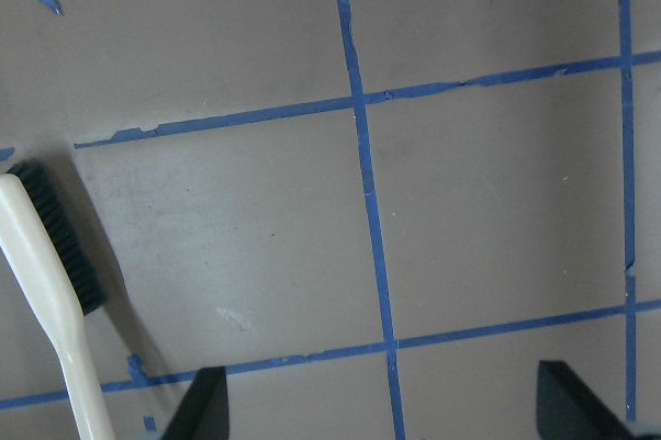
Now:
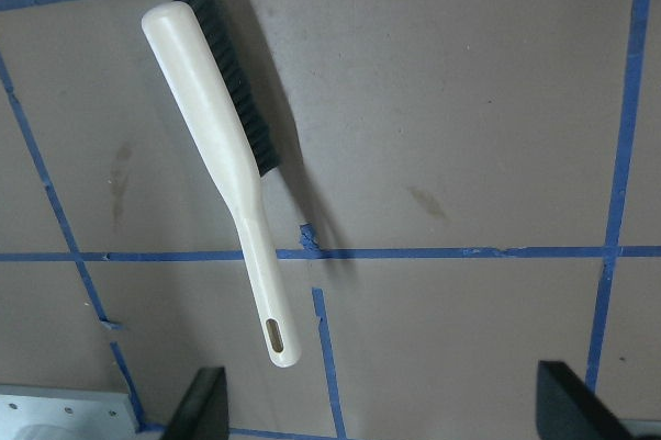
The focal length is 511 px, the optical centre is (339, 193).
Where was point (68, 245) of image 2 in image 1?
out of view
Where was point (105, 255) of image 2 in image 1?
out of view
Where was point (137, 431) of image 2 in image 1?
out of view
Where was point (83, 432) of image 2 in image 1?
out of view
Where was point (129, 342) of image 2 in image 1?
out of view
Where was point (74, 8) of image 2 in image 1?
out of view
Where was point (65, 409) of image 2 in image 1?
out of view
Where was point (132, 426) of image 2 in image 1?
out of view
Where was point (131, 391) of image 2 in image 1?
out of view
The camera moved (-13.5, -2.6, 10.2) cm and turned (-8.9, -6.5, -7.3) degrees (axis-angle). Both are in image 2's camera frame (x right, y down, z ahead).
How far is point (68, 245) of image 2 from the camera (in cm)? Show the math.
Same point in image 1: out of view, so can't triangulate
Depth by eye ≈ 43.9 cm
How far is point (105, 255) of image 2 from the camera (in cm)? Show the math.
Same point in image 1: out of view, so can't triangulate
Depth by eye ≈ 43.5 cm
